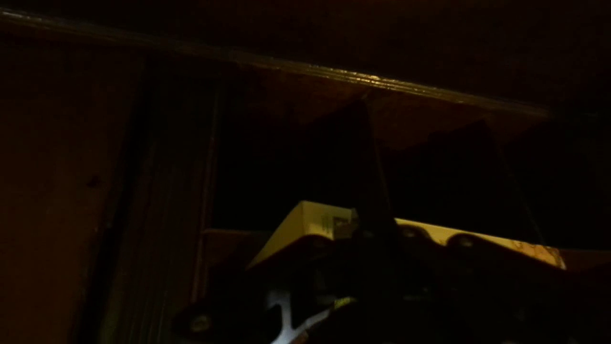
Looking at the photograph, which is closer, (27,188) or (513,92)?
(27,188)

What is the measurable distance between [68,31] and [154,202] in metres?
0.132

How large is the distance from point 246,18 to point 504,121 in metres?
0.266

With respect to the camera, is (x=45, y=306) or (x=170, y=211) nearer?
(x=45, y=306)

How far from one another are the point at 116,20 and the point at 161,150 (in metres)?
0.101

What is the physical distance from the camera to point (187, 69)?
261 millimetres

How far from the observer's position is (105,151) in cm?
20.6

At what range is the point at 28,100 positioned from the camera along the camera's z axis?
21.1 cm

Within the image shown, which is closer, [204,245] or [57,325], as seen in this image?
[57,325]

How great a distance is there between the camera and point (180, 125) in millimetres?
231

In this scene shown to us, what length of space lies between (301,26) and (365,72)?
2.75 inches

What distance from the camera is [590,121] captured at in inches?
13.26

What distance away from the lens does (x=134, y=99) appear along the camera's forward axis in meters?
0.228

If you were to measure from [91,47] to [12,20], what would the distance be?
4.4cm

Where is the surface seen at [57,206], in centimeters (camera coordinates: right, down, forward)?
(-13.0, 1.7, 18.2)

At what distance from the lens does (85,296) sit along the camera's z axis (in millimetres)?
162

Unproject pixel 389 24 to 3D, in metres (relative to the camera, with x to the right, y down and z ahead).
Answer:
(0.059, -0.109, 0.256)

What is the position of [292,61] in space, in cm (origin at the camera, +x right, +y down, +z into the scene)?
(-1.2, -8.9, 27.8)

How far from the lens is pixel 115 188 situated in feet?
0.644

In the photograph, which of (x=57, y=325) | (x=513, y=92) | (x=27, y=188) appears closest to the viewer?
(x=57, y=325)

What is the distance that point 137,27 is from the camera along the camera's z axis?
0.244 metres

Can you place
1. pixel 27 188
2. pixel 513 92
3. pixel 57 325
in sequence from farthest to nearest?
1. pixel 513 92
2. pixel 27 188
3. pixel 57 325

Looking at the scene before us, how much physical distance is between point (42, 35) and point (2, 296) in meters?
0.165
